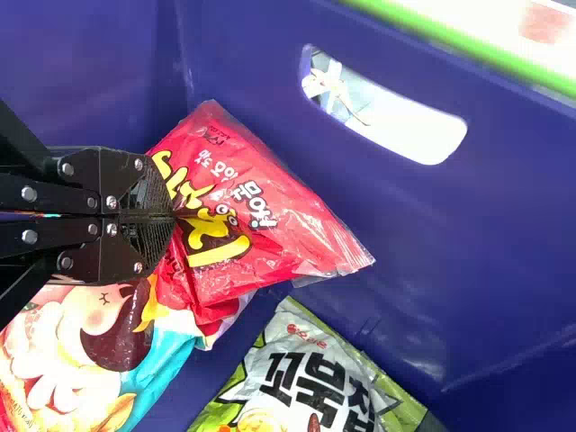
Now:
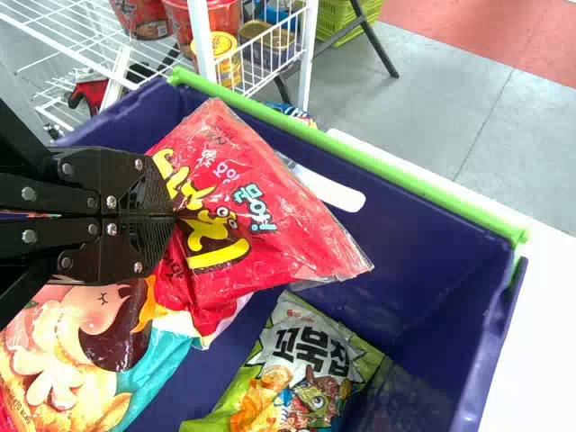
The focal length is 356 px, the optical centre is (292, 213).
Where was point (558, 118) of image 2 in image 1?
out of view
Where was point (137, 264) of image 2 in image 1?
on the gripper
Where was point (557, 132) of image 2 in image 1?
out of view
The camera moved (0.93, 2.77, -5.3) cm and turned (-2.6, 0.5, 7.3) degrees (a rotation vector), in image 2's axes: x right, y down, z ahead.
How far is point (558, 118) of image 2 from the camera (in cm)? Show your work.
Same point in image 1: out of view, so can't triangulate
Estimated depth ≈ 176.2 cm
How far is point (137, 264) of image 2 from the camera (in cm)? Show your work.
Same point in image 1: it moves with the camera, so can't triangulate
Estimated depth ≈ 15.8 cm
